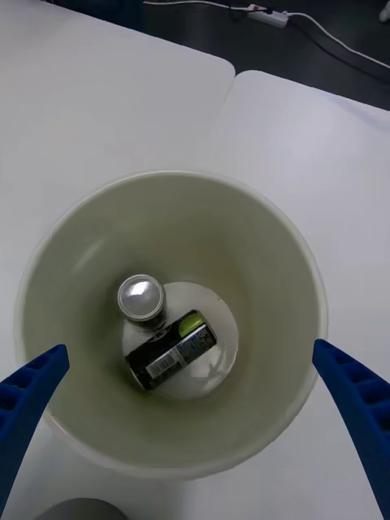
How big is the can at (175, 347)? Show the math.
Physical span ≈ 10.4 cm
Edges: (134, 376), (208, 324)
Span in the image = √((208 − 134)² + (376 − 324)²) = 90 px
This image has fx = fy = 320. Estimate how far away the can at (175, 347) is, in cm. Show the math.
Distance from the camera = focal length × physical span ÷ span in the image = 320 × 10.4 ÷ 90 = 37.0 cm
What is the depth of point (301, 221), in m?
0.485
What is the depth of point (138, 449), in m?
0.209
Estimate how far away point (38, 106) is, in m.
0.553
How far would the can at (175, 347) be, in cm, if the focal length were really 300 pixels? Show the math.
Distance from the camera = focal length × physical span ÷ span in the image = 300 × 10.4 ÷ 90 = 34.7 cm
